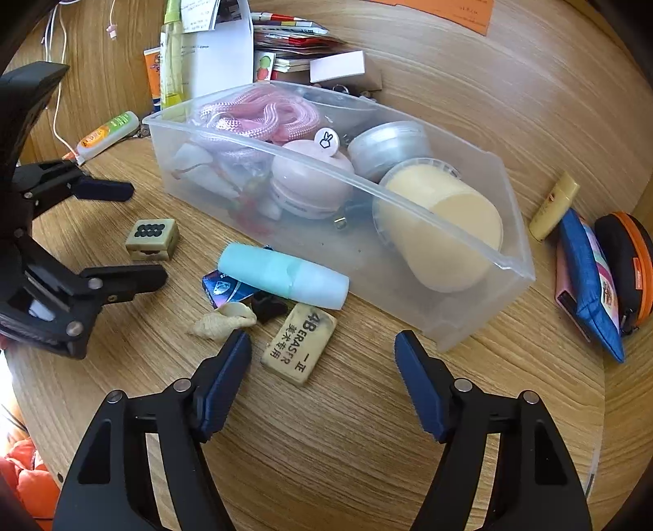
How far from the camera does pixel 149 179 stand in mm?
197

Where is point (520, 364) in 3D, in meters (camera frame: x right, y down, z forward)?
(0.146, 0.069, 0.133)

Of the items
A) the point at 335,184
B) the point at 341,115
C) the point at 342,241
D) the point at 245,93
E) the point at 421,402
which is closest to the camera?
the point at 421,402

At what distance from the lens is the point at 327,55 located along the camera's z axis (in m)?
0.254

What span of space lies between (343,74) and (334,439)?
32.9 cm

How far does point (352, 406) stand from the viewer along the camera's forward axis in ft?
0.362

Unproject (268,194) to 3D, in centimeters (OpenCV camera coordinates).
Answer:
(-2.8, -4.0, 12.5)

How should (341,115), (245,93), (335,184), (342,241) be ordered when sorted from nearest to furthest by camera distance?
1. (335,184)
2. (342,241)
3. (245,93)
4. (341,115)

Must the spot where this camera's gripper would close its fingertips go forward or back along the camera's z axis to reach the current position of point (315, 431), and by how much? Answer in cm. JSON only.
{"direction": "back", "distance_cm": 2.9}

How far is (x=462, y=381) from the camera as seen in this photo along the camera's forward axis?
2.82 inches

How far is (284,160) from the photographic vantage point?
0.103m

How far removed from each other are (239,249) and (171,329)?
2.35 inches

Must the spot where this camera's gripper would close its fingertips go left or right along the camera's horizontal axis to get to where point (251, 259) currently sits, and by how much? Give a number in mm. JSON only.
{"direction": "left", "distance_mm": 39}

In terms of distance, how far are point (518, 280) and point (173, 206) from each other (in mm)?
232

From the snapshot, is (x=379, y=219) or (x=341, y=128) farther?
(x=341, y=128)

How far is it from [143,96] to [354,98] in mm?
372

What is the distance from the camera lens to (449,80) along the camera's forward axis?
0.724 ft

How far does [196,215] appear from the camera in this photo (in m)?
0.174

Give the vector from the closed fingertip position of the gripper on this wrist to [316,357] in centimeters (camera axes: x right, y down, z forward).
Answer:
(-0.4, 0.4, -1.6)

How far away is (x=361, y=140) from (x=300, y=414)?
170mm

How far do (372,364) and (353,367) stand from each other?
0.011 metres

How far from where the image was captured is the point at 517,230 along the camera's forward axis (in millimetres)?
94

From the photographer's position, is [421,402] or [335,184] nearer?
[421,402]

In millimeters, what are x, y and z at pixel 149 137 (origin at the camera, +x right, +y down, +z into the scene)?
(-245, -190, 258)

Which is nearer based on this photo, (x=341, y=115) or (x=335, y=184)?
(x=335, y=184)

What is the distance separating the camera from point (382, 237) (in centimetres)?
10.7

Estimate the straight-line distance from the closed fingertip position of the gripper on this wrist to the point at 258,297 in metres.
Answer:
0.041
